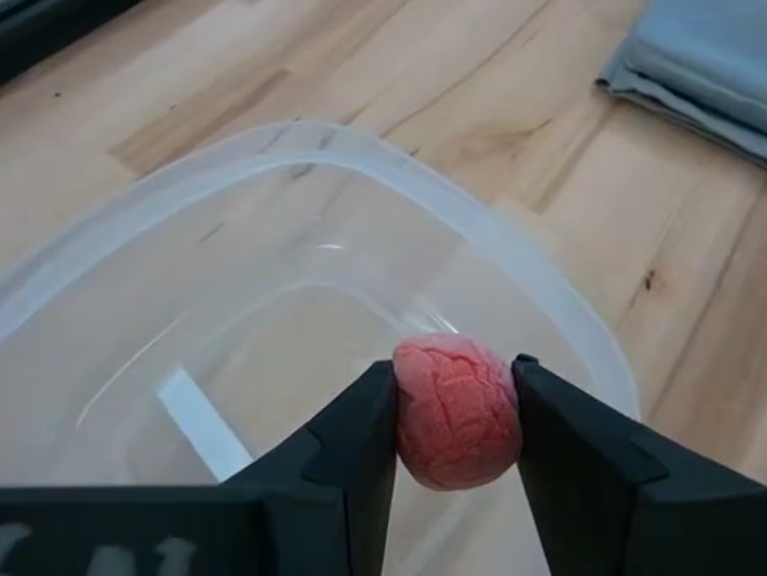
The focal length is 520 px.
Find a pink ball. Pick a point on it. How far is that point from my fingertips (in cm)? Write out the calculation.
Where the fingertips would meet: at (451, 384), depth ≈ 11.0 cm
Pink ball: at (459, 434), depth ≈ 8.9 cm
Ahead = object depth − fingertip depth = 8.9 − 11.0 = -2.1 cm
Right of the fingertips ≈ 0.0 cm
Down from the fingertips ≈ 0.5 cm
Straight-line distance = √(ahead² + right² + down²) = √((-2.1)² + 0.0² + 0.5²) = 2.2 cm
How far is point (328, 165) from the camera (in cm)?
23.4
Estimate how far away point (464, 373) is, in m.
0.094
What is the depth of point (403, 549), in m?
0.159
